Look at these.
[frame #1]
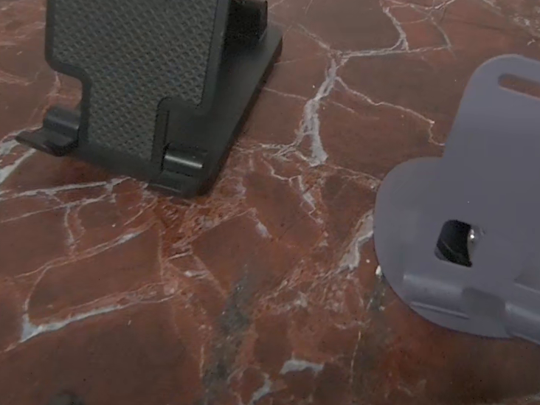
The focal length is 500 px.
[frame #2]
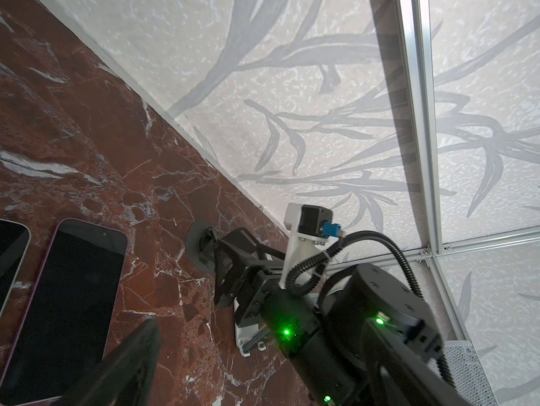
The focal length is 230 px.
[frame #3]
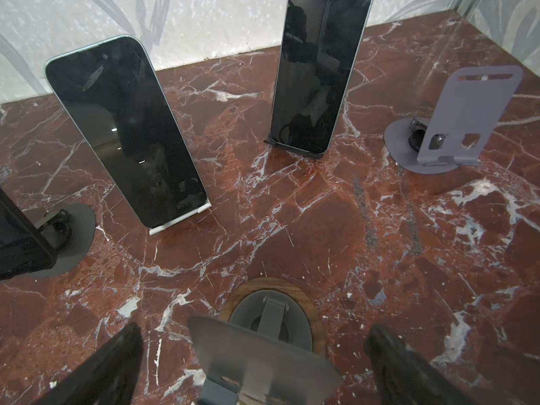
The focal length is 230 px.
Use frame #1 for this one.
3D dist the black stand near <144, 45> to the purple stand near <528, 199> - 14.4 cm
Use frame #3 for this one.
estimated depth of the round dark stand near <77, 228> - 25.0 cm
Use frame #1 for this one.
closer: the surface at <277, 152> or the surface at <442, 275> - the surface at <442, 275>
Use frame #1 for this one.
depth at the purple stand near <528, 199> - 15.3 cm
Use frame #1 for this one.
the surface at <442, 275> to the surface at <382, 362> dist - 3.8 cm
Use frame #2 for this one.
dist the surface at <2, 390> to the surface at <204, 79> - 41.0 cm
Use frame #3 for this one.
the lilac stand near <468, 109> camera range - 22.7 cm
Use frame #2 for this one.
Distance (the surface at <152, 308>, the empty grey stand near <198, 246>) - 11.7 cm
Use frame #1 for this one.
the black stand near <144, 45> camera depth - 18.7 cm
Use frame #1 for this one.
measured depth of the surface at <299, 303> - 19.6 cm
